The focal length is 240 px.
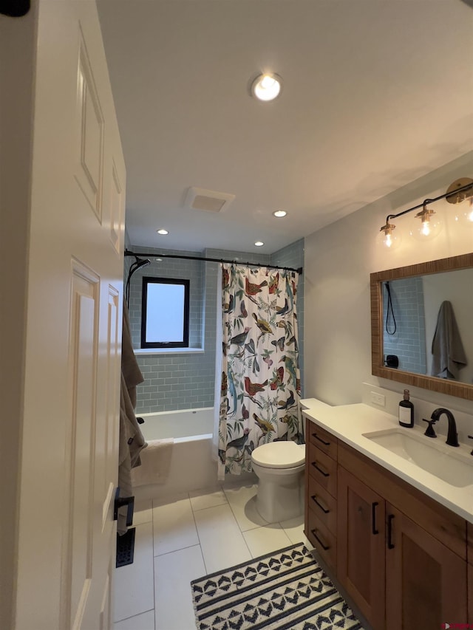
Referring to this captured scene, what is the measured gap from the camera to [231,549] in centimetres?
160

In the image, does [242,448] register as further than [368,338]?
Yes

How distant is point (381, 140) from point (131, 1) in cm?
115

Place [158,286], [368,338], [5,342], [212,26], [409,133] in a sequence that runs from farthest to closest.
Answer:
[158,286] → [368,338] → [409,133] → [212,26] → [5,342]

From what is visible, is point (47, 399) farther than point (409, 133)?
No

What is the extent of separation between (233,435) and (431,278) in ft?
6.03

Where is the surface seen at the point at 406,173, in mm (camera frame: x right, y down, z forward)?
(1024, -853, 1471)

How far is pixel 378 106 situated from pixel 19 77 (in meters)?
1.31

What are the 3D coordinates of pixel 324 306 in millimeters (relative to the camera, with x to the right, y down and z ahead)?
(816, -76, 2281)

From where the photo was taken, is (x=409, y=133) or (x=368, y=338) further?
(x=368, y=338)

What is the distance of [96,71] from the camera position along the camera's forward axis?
0.50 meters

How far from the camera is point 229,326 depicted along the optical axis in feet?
6.97

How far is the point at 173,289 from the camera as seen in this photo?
131 inches

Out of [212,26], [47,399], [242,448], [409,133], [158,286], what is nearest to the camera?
[47,399]

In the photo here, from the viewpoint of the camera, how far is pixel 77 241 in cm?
39

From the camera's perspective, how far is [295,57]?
853mm

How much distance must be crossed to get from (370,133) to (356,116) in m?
0.14

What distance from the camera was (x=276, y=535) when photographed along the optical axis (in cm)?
172

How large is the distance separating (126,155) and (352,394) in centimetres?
222

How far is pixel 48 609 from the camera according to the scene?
0.98ft

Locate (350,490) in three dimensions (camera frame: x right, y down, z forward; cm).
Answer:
(61, 93, 130)

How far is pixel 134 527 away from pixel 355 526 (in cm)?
149

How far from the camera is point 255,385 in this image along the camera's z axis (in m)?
2.20
